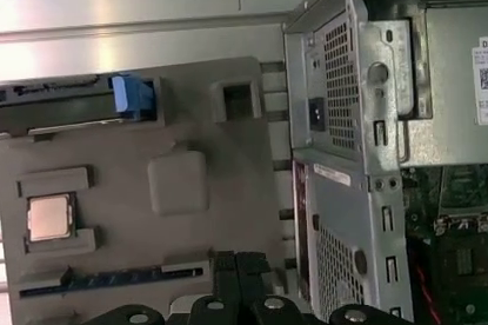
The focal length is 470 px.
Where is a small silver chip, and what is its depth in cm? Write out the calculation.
Position in the image: (51, 212)
Opposite edges: (28, 220), (72, 214)
Size in the image = sqrt((72 - 28)^2 + (220 - 214)^2) = 44 px
True size ≈ 3.4 cm
Depth = focal length * true size / size in the image = 470 * 3.4 / 44 = 36.3 cm
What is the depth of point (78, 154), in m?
0.366
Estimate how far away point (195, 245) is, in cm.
36.7
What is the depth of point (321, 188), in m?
0.283
